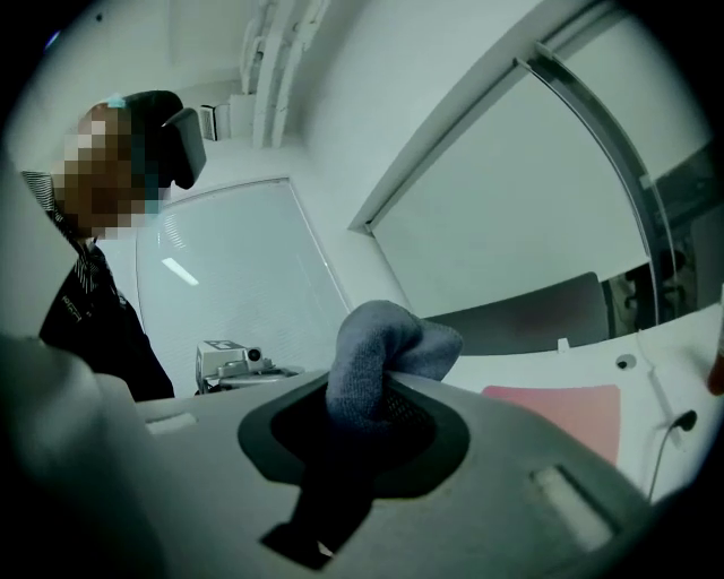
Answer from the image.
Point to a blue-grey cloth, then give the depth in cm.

(390, 345), 10.4cm

